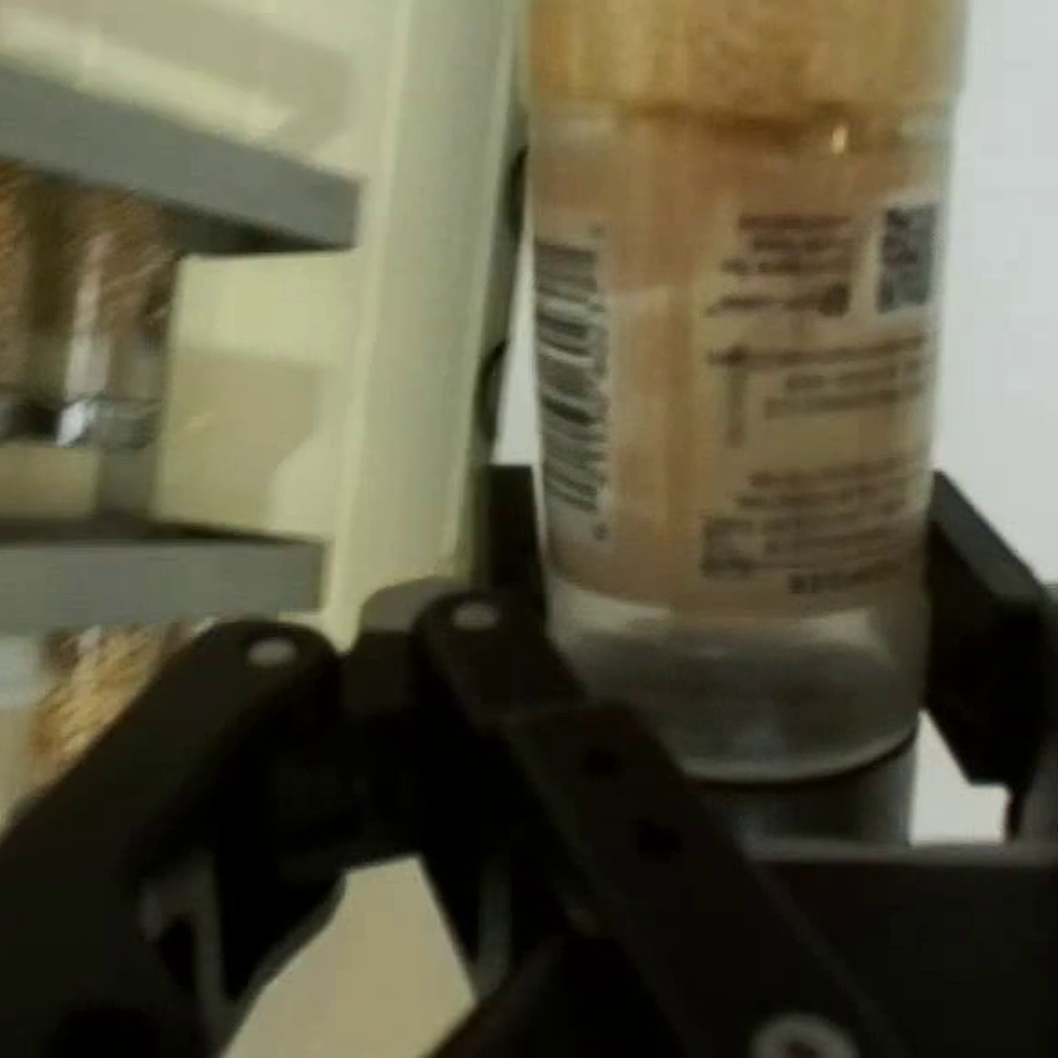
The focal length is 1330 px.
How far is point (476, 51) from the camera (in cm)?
66.7
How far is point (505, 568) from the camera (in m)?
0.138
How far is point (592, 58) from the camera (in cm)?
12.3
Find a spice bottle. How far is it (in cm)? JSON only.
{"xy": [752, 333], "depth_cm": 12.5}
